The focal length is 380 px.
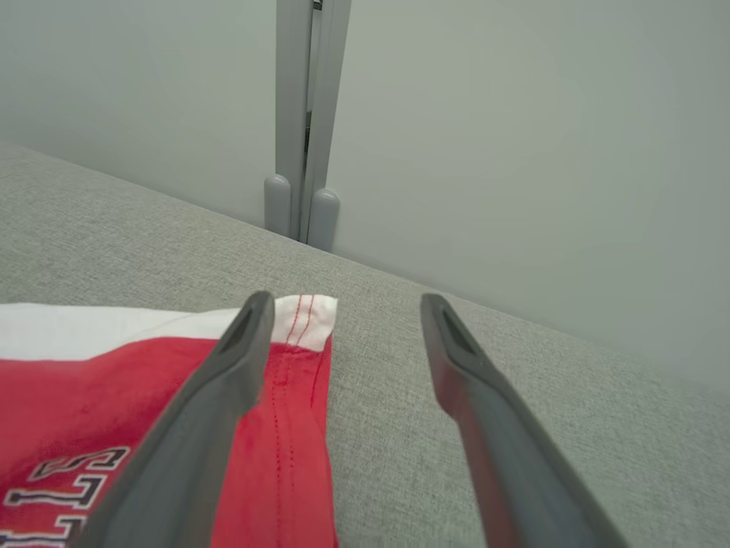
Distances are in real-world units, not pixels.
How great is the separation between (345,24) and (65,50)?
0.412 metres

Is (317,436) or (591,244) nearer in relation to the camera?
(317,436)

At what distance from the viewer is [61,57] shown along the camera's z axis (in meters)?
0.483

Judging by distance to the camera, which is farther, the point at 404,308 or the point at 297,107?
the point at 297,107

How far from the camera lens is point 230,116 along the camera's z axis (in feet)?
1.595

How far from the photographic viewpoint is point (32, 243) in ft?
0.652

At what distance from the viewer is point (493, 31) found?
36.6 cm

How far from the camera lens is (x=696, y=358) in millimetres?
552

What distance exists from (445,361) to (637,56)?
1.364ft

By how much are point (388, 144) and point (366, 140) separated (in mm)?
28

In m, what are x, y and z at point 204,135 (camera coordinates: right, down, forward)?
(-0.227, -0.197, 0.514)

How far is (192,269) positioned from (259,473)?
0.129 metres

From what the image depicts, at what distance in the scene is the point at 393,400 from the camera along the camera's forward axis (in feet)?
0.605

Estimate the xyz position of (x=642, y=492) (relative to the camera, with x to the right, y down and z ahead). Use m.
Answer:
(0.130, 0.103, 0.183)

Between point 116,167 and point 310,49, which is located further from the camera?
point 116,167

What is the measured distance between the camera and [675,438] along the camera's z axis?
21.2 centimetres

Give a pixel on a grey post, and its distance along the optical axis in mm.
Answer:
[298,114], 469 mm

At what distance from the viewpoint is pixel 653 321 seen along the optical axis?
20.90 inches
